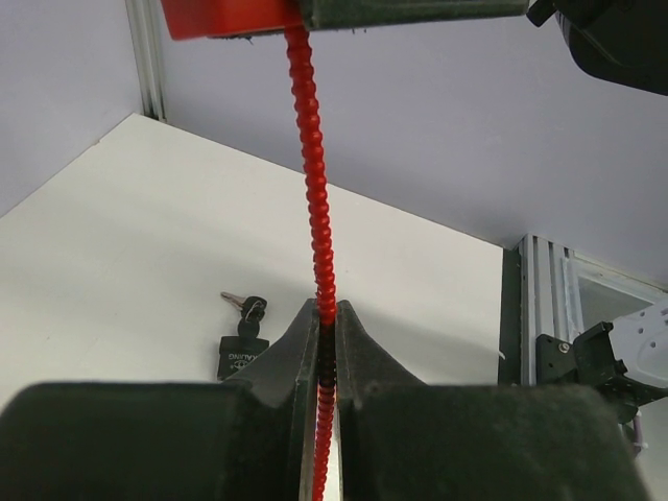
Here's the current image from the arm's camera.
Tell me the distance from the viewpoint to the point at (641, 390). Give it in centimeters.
40.7 cm
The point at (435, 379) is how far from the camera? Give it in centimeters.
50.9 cm
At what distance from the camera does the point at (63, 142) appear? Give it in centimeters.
59.5 cm
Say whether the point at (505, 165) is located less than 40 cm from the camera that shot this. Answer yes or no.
no
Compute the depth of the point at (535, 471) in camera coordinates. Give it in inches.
1.2 in
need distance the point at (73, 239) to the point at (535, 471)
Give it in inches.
24.8 in
